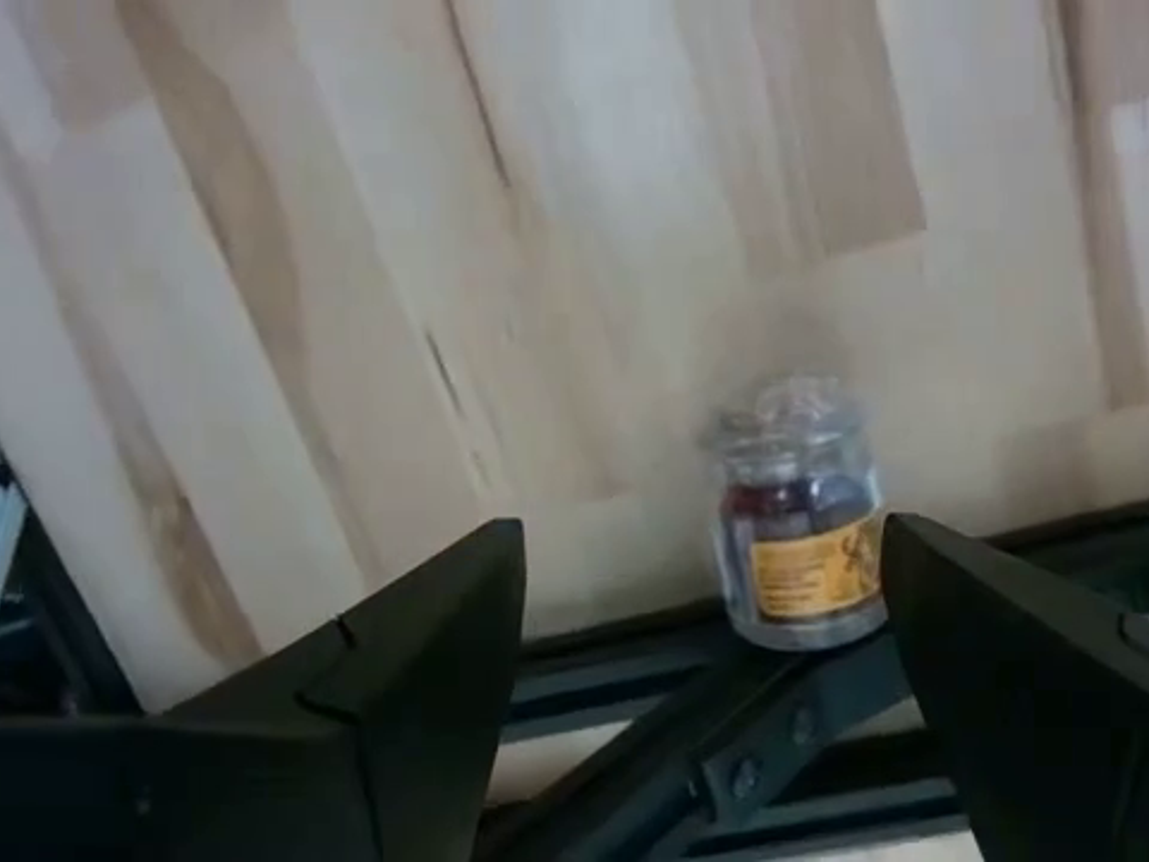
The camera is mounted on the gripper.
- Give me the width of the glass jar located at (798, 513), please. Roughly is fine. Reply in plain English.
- Looks like 4 cm.
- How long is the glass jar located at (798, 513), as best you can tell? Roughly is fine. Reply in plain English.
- That's around 7 cm.
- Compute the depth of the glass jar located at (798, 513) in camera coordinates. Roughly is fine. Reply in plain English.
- Close to 17 cm.
